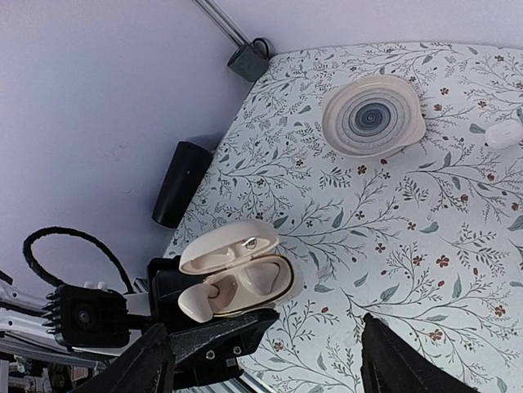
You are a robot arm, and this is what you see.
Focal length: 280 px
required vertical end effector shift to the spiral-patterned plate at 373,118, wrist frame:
up: 0.7 inches
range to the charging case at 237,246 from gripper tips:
1.8 inches
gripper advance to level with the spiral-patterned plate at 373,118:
15.9 inches
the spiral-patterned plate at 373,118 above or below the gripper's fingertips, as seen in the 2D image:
above
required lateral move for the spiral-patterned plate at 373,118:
right
